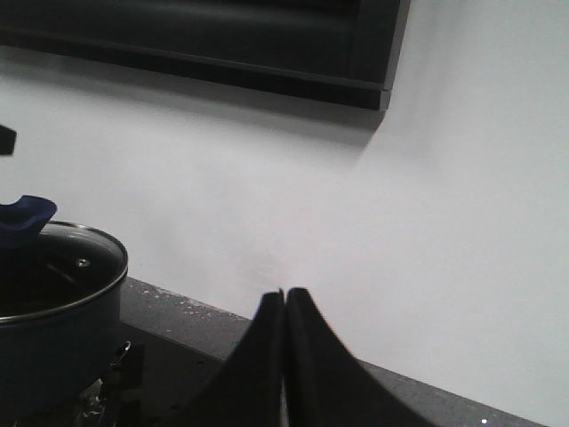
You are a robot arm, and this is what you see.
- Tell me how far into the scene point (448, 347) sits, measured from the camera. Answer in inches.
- The estimated depth of point (448, 347) from the camera is 20.1 inches.
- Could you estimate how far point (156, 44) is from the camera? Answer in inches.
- The depth of point (156, 44) is 19.9 inches.
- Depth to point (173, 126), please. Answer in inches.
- From the look of it, point (173, 126) is 22.4 inches from the camera.
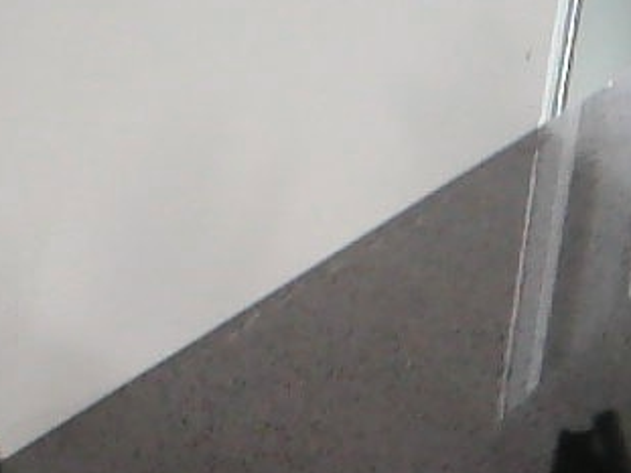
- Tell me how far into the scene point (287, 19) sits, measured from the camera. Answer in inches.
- The estimated depth of point (287, 19) from the camera is 19.6 inches.
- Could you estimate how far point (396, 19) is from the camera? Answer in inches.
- The depth of point (396, 19) is 22.8 inches.
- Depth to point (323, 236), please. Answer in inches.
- From the look of it, point (323, 236) is 24.0 inches from the camera.
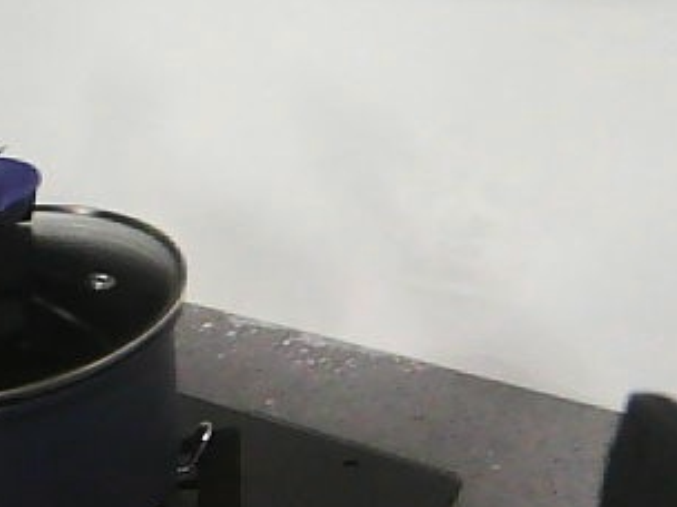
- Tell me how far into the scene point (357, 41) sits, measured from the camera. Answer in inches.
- The estimated depth of point (357, 41) from the camera is 23.8 inches.
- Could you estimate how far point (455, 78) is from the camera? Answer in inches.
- The depth of point (455, 78) is 23.2 inches.
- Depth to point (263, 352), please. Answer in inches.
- From the look of it, point (263, 352) is 26.6 inches from the camera.
